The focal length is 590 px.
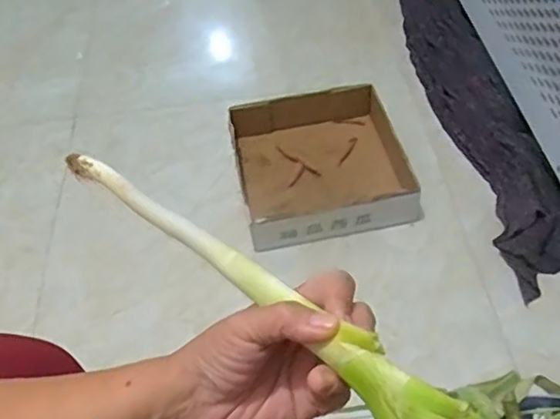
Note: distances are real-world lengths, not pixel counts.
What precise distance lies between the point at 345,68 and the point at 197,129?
38.8 cm

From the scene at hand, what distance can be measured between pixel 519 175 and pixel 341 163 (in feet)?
1.14

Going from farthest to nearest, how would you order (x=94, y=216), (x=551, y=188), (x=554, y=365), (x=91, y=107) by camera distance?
(x=91, y=107)
(x=94, y=216)
(x=551, y=188)
(x=554, y=365)

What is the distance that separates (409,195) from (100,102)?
906 mm

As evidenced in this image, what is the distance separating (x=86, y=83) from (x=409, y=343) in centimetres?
113.4

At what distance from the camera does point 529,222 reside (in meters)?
1.04

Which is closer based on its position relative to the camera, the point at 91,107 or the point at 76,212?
the point at 76,212

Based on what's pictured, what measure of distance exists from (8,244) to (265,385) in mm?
1043

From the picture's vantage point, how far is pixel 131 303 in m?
1.12

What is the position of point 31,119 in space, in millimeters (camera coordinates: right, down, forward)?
(-638, -230, 1520)

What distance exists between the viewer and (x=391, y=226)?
3.681ft

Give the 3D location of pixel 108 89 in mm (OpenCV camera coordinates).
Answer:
(-467, -327, 1614)

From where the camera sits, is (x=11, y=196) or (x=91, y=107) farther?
(x=91, y=107)

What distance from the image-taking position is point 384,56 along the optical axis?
139.1 cm

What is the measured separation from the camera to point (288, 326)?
1.084 ft

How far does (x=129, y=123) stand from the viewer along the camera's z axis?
1.52m

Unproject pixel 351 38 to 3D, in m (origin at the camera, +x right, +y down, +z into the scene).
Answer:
(0.174, -0.417, 1.442)

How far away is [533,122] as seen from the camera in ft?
3.80

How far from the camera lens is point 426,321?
3.300 feet

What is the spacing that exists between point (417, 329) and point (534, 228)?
276mm

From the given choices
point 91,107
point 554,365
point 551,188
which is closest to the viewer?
point 554,365

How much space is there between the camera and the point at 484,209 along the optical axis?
111.5 cm
